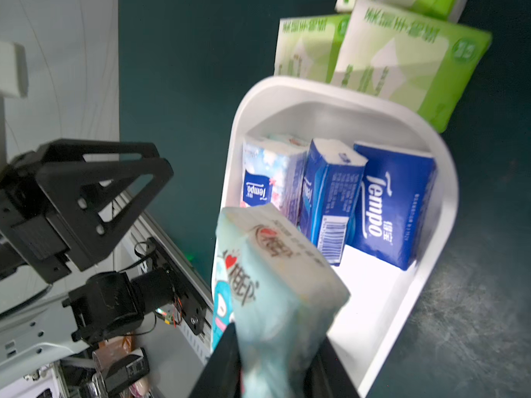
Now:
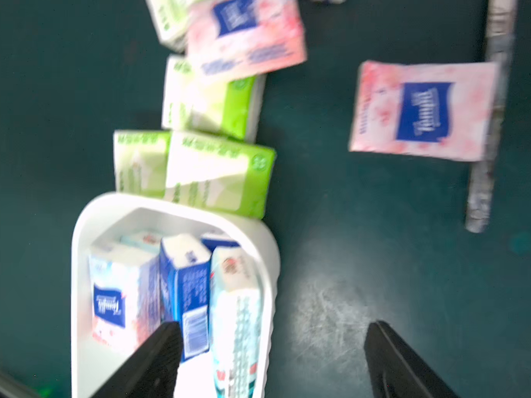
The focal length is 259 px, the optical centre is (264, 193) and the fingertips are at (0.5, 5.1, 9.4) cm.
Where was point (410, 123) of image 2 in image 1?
out of view
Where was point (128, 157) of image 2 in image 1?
[290, 47]
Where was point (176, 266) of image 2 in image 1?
[327, 162]
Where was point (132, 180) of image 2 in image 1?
[291, 74]
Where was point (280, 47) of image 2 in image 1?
out of view
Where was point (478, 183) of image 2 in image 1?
out of view
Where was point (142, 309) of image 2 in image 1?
[284, 202]
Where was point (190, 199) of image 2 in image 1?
[360, 88]
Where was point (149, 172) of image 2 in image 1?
[310, 63]
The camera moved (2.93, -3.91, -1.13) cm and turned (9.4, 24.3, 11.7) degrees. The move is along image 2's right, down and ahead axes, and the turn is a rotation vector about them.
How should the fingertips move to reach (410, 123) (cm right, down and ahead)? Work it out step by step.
Match in image 1: out of view, so can't triangulate
Estimated depth: about 15.8 cm
Right of the camera: about 8.9 cm
Down from the camera: about -4.0 cm
Offset = (right, down, depth) - fingertips = (8.9, -4.0, 15.8) - (0.5, 5.1, 9.4) = (8.4, -9.1, 6.4) cm
Between the fingers? no
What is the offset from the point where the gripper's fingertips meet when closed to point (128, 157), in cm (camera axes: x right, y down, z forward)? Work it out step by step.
Match in image 1: (290, 47)
Lens distortion: small, but non-square pixels can throw off triangulation
Estimated depth: about 22.3 cm
Right of the camera: about -11.8 cm
Down from the camera: about -2.9 cm
Offset = (right, down, depth) - fingertips = (-11.8, -2.9, 22.3) - (0.5, 5.1, 9.4) = (-12.3, -8.0, 12.9) cm
Between the fingers? no
